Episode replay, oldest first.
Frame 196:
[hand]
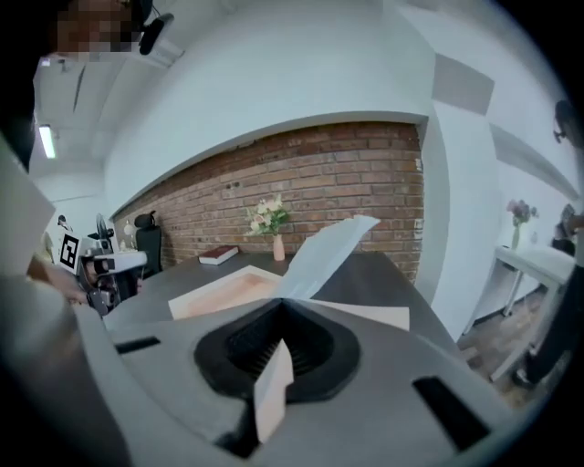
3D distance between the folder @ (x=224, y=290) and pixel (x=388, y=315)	453 mm
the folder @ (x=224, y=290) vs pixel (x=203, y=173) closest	the folder @ (x=224, y=290)
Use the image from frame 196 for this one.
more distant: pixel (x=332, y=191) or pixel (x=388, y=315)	pixel (x=332, y=191)
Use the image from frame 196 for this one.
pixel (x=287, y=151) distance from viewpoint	687 mm
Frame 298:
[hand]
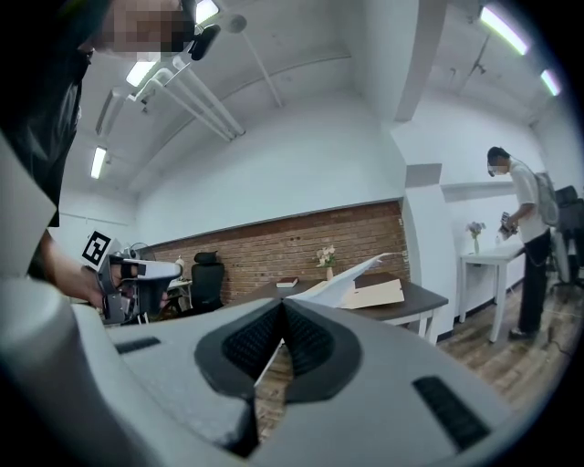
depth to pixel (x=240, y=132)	1624 mm
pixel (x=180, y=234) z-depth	1800 mm
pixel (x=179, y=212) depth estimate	1862 mm
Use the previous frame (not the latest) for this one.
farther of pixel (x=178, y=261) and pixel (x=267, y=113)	pixel (x=178, y=261)
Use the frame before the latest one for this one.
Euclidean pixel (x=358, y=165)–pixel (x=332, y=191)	186 mm
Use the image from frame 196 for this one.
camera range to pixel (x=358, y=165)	609 mm
